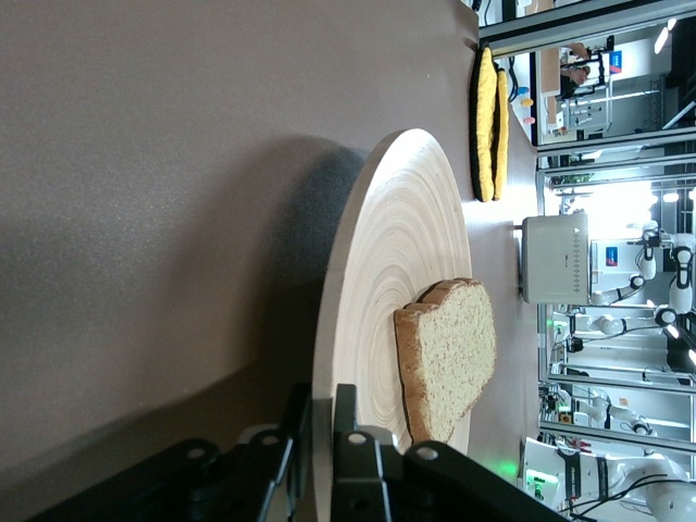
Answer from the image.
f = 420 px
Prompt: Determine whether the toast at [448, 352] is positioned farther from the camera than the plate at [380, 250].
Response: Yes.

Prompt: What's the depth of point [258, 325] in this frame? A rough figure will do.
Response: 197 millimetres.

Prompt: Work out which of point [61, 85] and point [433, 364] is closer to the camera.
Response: Point [61, 85].

